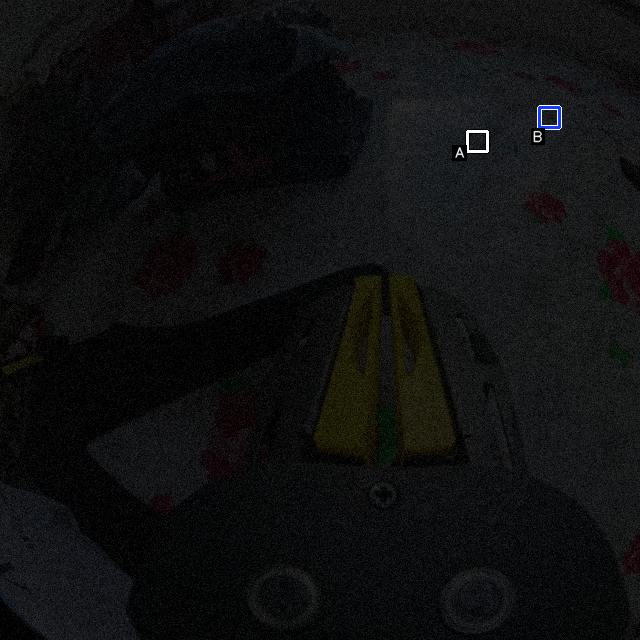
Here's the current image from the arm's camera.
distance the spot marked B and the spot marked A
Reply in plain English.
Roughly 0.327 metres in a straight line.

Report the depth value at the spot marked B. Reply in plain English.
Maybe 0.431 metres.

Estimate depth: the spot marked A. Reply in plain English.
I'd estimate 0.443 metres.

